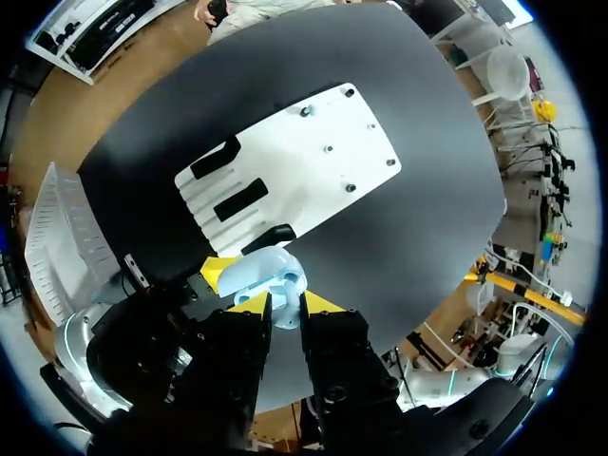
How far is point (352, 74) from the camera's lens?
9.98 inches

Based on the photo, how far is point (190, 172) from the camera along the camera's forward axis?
23.7 centimetres

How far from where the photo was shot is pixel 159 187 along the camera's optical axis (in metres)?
0.239

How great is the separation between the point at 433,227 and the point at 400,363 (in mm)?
403

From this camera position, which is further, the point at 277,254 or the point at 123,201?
the point at 123,201

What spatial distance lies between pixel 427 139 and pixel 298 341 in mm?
419

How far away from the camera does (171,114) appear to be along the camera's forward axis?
228 millimetres

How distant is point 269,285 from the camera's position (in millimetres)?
114

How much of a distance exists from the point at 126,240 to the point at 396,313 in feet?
1.599

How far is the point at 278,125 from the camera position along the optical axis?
245 mm

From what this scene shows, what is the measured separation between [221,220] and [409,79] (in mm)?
415

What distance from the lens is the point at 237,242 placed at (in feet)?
0.840

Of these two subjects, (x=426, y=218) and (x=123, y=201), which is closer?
(x=123, y=201)

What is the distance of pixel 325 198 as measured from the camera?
0.264 meters

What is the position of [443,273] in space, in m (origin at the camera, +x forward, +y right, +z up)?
(0.321, 0.310, -0.107)

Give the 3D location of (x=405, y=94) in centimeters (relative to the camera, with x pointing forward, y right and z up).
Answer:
(26.8, 20.2, 23.0)

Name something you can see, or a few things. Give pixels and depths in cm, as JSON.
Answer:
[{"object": "pale blue case", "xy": [256, 275], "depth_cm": 10.1}]

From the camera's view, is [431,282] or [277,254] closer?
[277,254]
